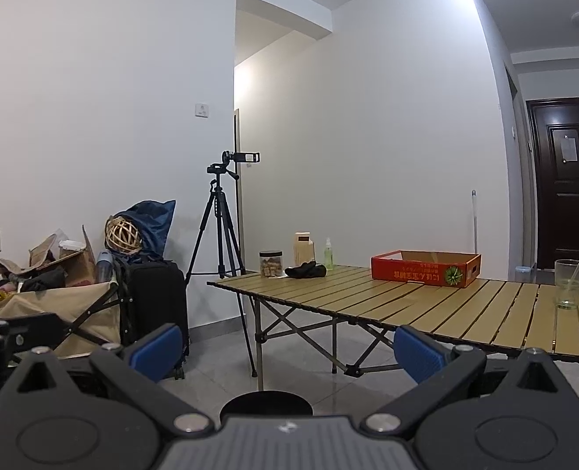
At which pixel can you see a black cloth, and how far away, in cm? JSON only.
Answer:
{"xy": [305, 270], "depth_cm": 115.4}

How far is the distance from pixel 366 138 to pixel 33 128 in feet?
7.575

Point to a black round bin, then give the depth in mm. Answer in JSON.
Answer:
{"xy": [266, 405], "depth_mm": 769}

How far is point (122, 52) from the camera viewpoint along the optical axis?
147.2 cm

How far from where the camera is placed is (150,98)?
5.328ft

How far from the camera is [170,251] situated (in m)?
1.752

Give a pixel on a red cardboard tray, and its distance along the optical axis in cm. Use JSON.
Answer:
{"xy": [426, 268], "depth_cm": 92.4}

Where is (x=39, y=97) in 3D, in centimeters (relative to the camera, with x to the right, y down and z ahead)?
(-127.2, -72.3, 119.1)

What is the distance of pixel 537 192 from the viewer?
3201mm

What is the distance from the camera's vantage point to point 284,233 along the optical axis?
3335 mm

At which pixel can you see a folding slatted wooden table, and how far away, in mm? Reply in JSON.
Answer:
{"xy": [441, 307], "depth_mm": 694}

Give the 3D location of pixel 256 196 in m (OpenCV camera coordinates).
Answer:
(-0.377, -0.441, 3.678)

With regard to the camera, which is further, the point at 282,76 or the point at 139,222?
the point at 282,76

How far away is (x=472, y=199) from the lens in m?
1.901

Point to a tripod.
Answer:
[222, 232]

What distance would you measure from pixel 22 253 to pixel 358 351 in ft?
5.859

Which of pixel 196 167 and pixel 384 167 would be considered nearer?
pixel 196 167

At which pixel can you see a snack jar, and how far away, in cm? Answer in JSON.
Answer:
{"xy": [270, 263], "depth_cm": 120.3}

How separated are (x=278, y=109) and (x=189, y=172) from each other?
5.934ft

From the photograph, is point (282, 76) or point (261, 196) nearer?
point (282, 76)

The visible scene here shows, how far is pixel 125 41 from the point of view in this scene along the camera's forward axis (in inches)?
57.79

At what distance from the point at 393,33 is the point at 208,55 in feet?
4.816

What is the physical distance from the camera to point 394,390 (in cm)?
117.4
